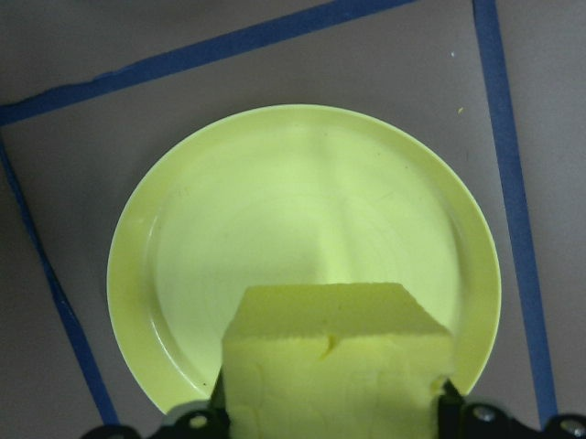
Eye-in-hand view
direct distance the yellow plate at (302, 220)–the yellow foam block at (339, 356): 11 centimetres
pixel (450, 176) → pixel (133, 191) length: 16 centimetres
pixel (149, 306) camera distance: 24 centimetres
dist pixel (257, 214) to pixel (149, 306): 8 centimetres
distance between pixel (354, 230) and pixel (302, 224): 3 centimetres
